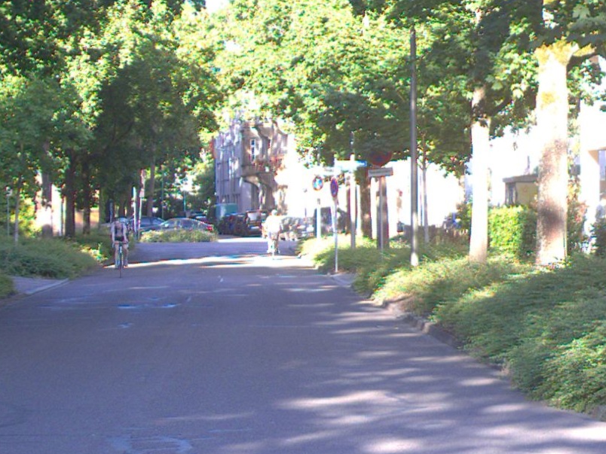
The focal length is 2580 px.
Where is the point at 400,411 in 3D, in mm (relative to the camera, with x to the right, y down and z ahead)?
(706, 1329, 18668)

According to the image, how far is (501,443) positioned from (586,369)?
5.06 m

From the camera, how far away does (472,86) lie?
5034 cm

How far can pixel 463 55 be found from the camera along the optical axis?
151ft

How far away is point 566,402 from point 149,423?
3.74 meters

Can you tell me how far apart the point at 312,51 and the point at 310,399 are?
167ft

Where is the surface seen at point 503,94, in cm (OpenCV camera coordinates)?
(362, -238, 4657)

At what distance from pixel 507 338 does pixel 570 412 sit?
852 centimetres

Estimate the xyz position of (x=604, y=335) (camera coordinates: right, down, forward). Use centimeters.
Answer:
(244, 87, 2089)

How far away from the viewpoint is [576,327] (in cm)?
2252

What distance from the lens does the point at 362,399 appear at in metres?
20.1

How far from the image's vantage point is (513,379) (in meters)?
22.4

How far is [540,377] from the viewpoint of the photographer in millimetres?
22530

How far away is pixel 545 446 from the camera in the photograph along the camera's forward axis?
1570 cm

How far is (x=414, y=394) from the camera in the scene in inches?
805

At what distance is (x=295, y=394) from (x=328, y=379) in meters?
1.99

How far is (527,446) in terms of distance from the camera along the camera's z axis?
1574cm
